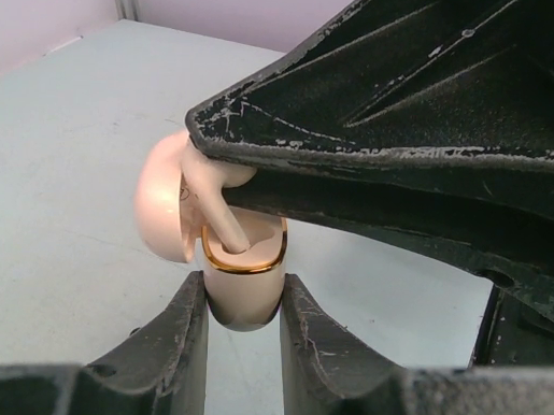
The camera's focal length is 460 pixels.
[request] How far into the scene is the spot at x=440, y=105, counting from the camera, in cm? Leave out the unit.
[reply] 10.3
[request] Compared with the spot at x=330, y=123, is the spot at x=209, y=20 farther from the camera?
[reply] Yes.
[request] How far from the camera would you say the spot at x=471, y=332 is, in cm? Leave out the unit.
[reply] 34.4
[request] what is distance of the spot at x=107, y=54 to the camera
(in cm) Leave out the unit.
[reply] 73.0
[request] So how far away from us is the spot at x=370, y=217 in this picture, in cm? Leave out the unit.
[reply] 11.2
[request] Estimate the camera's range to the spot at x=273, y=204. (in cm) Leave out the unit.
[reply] 11.7
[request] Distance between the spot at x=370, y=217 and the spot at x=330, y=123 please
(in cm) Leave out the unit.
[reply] 2.5
